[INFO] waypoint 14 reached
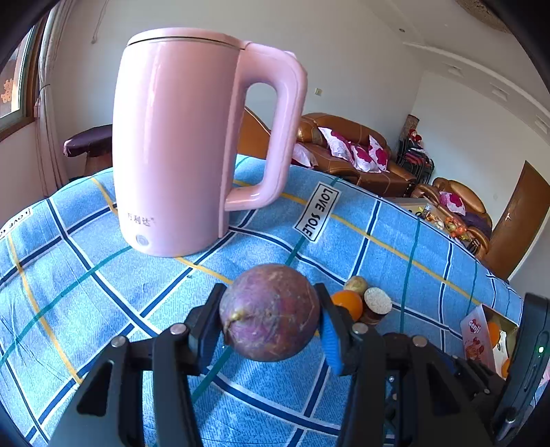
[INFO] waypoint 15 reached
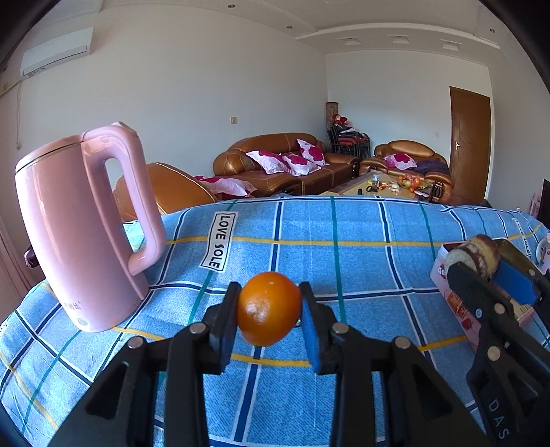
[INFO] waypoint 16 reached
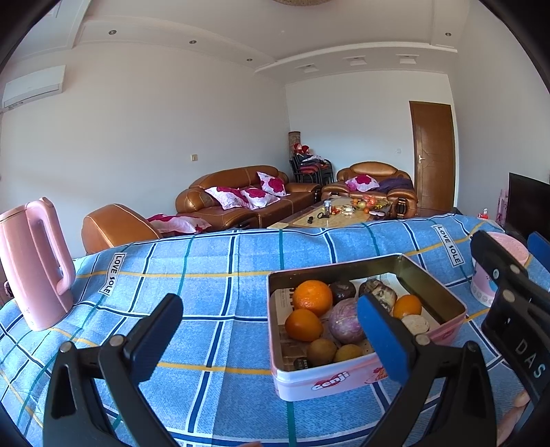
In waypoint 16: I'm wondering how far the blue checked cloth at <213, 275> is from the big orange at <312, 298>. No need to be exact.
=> 0.16 metres
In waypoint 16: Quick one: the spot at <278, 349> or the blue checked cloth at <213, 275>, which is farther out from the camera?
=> the blue checked cloth at <213, 275>
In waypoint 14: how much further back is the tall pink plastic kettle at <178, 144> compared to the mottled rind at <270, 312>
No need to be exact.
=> 0.07 metres
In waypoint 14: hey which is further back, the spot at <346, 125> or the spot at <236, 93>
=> the spot at <346, 125>
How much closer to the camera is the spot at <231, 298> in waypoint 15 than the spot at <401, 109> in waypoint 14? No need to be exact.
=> 2.72 metres
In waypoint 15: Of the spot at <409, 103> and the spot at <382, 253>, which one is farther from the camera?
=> the spot at <409, 103>
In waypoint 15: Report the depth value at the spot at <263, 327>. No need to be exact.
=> 0.09 metres
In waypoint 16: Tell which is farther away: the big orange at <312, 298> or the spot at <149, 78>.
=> the spot at <149, 78>
